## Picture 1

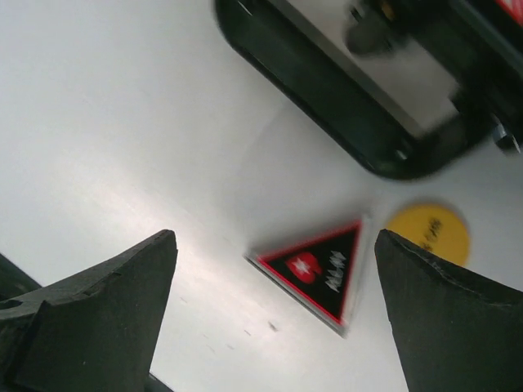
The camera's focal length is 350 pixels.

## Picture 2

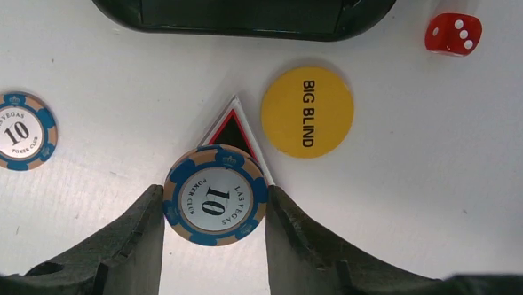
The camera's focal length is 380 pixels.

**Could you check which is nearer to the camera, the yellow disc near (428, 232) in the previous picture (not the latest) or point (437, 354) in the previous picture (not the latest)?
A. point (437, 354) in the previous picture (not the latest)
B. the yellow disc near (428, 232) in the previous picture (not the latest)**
A

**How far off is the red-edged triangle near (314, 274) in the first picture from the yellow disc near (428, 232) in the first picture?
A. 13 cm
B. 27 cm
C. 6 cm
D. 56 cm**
C

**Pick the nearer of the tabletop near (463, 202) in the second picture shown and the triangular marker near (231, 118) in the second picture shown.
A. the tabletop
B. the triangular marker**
B

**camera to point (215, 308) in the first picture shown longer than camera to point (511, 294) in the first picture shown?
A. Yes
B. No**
A

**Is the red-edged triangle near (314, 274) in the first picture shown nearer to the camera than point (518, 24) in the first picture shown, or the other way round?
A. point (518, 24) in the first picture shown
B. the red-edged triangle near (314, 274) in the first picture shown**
A

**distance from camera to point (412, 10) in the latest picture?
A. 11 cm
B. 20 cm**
B

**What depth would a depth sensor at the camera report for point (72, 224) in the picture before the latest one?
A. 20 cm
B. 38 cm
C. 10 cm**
A

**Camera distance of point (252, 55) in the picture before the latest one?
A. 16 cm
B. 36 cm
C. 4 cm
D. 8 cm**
A

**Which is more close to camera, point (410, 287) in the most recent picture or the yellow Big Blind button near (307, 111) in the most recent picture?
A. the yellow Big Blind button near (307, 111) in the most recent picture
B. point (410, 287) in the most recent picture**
B

